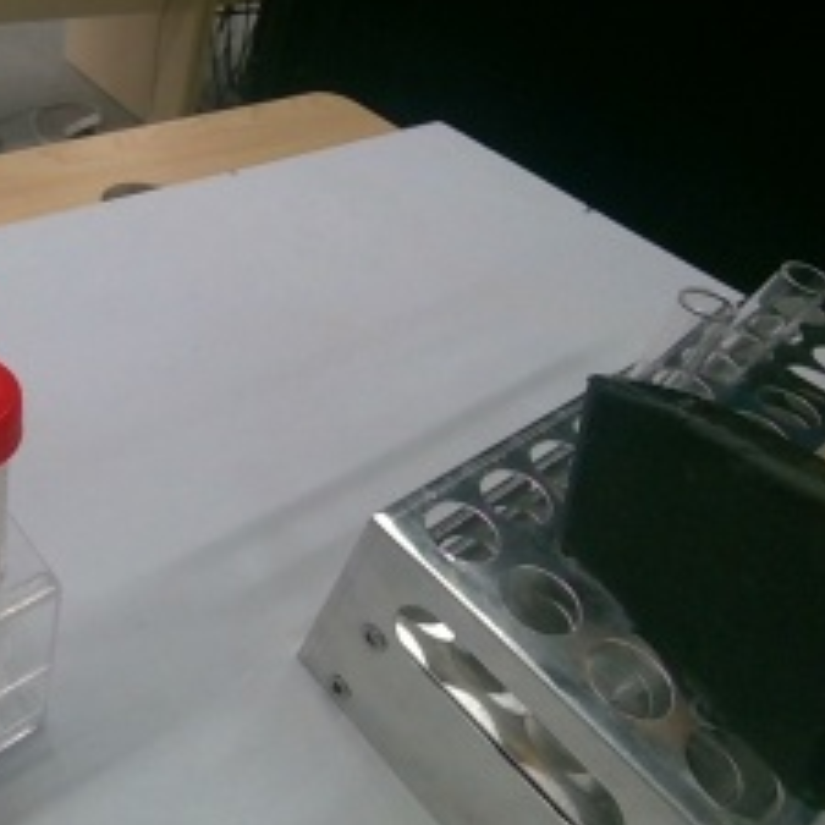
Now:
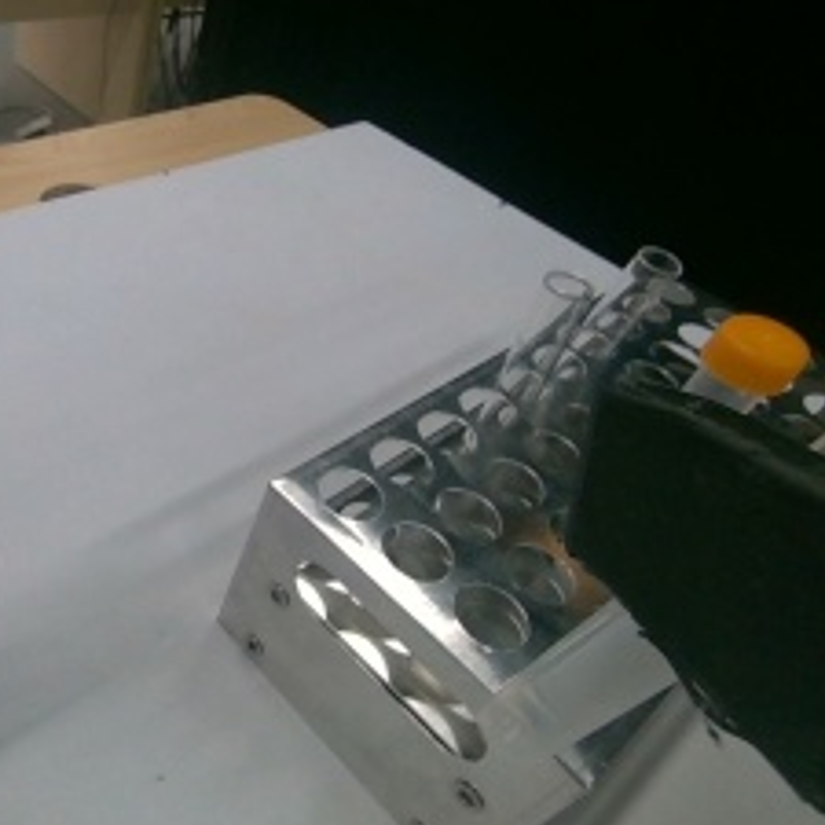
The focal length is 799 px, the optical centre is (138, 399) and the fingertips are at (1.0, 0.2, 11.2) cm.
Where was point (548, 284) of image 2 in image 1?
[683, 301]
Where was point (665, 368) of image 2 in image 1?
[798, 394]
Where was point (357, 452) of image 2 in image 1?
[465, 484]
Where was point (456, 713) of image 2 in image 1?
[578, 783]
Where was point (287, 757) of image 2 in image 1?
[377, 814]
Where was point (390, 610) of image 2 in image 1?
[511, 665]
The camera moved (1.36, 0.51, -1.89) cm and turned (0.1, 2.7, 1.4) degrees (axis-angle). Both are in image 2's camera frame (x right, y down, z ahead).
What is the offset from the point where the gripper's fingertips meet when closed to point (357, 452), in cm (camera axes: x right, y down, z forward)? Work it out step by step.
Same point in image 1: (465, 484)
Lens distortion: small
Corrected for the turn = (465, 484) rotated by (-0.1, -2.7, -1.4) degrees = (424, 476)
Parallax in x = 424 - 357 = 67 px
Pixels from centre = 424 - 138 = 286 px
Depth = (focal length * move right - pixels from centre * move ahead) / parallax = (799 * 1.36 - 286 * (-1.89)) / 67 = (1086.64 - (-540.54)) / 67 = 1627.18 / 67 = 24.3 cm
Right of the camera = (x - centre x) * depth / focal length = (357 - 138) * 24.3 / 799 = 6.7 cm
Down from the camera = (y - centre y) * depth / focal length = (452 - 399) * 24.3 / 799 = 1.6 cm
Offset = (right, down, depth) - fingertips = (6.7, 1.6, 24.3) - (1.0, 0.2, 11.2) = (5.7, 1.4, 13.1) cm
Would the fingertips close on that exact spot? no
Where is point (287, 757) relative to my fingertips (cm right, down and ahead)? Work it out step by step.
Same point in image 1: (377, 814)
Lens distortion: small
Corrected for the turn = (377, 814) rotated by (-0.1, -2.7, -1.4) degrees = (347, 805)
Parallax in x = 347 - 287 = 60 px
Pixels from centre = 347 - 138 = 209 px
Depth = (focal length * move right - pixels from centre * move ahead) / parallax = (799 * 1.36 - 209 * (-1.89)) / 60 = (1086.64 - (-395.01)) / 60 = 1481.65 / 60 = 24.7 cm
Right of the camera = (x - centre x) * depth / focal length = (287 - 138) * 24.7 / 799 = 4.6 cm
Down from the camera = (y - centre y) * depth / focal length = (757 - 399) * 24.7 / 799 = 11.1 cm
Offset = (right, down, depth) - fingertips = (4.6, 11.1, 24.7) - (1.0, 0.2, 11.2) = (3.6, 10.9, 13.5) cm
Would the fingertips close on that exact spot? no
